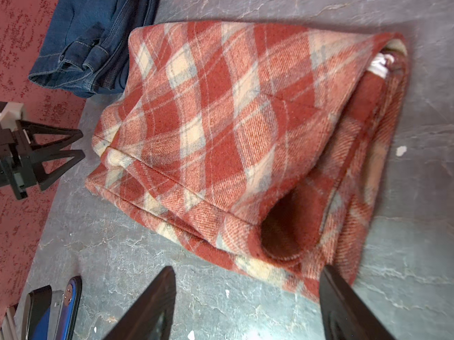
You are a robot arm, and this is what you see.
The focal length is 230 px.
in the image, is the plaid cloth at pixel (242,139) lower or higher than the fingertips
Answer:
Higher.
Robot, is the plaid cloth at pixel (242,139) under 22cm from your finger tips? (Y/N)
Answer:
Y.
